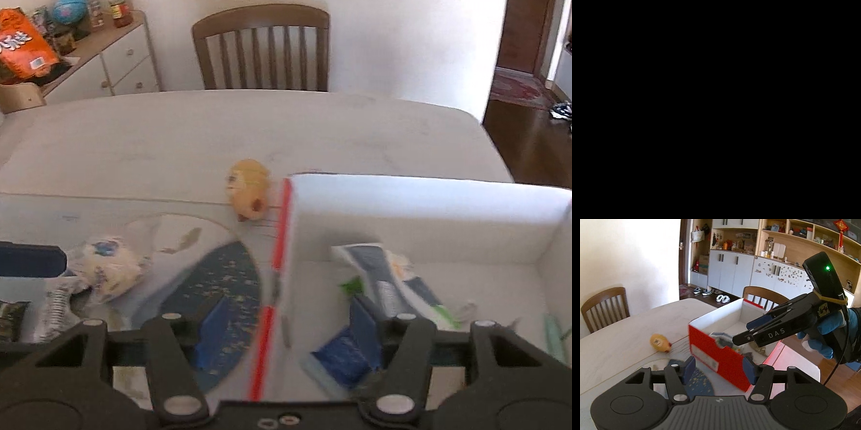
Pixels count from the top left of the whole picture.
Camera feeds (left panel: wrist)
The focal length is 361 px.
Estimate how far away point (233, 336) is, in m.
0.32
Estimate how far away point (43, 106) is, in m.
0.72
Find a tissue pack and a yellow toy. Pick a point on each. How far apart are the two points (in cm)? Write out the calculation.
Tissue pack: at (388, 274), depth: about 27.9 cm
Yellow toy: at (251, 189), depth: about 38.9 cm
Difference across the image: about 14.3 cm
Depth difference = 38.9 - 27.9 = 11.0 cm
Straight-line distance = sqrt(difference across the image^2 + depth difference^2) = sqrt(14.3^2 + 11.0^2) = 18.0 cm
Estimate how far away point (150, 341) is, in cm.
8.5
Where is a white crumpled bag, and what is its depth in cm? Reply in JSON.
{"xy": [110, 269], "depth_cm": 32.1}
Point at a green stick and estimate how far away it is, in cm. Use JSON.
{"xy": [555, 337], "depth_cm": 26.8}
